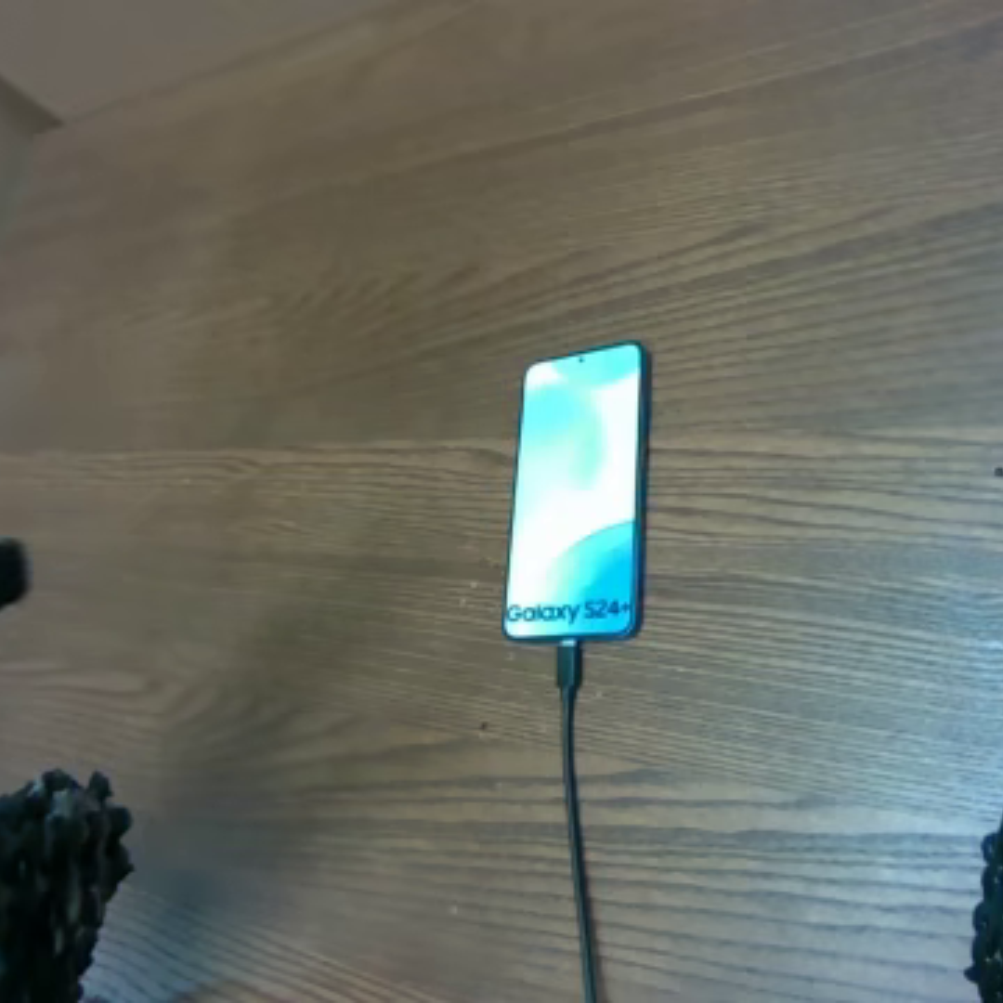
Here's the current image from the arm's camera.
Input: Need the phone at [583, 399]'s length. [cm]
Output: Judging from the image, the phone at [583, 399] is about 15.6 centimeters long.
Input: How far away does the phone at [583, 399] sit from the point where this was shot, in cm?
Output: The phone at [583, 399] is at a depth of 48.9 centimeters.
